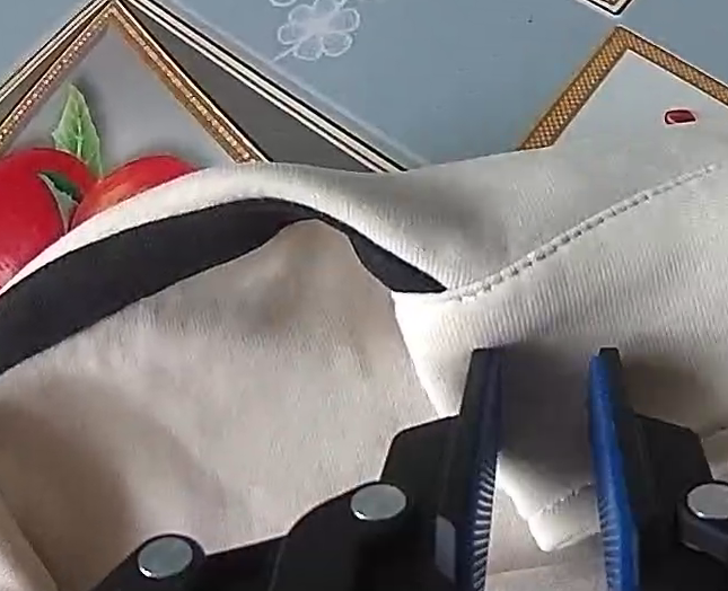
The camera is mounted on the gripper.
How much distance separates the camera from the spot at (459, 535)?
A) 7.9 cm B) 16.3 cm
A
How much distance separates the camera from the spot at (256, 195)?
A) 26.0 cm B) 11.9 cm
B
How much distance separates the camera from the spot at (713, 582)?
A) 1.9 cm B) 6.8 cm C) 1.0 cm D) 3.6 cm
B
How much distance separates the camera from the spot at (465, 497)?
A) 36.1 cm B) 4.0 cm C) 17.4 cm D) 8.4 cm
D
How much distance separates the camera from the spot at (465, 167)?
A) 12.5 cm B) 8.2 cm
A
